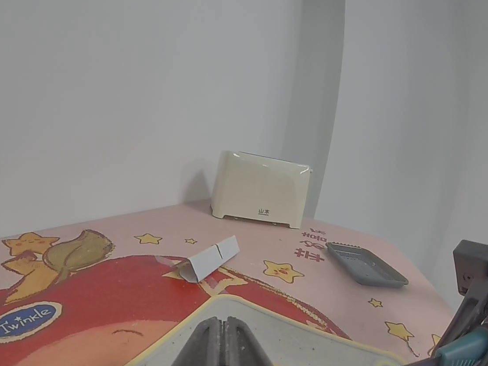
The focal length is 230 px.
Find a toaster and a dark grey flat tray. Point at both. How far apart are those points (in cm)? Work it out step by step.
Toaster: pixel (260, 189), depth ≈ 53.7 cm
Dark grey flat tray: pixel (366, 265), depth ≈ 37.9 cm
Offset across the image ≈ 23.4 cm
Depth offset = 53.7 − 37.9 = 15.8 cm
Distance = √(offset across the image² + depth offset²) = √(23.4² + 15.8²) = 28.2 cm
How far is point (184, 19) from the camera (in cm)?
42.2
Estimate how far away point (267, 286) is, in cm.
27.2
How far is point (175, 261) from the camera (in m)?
0.29
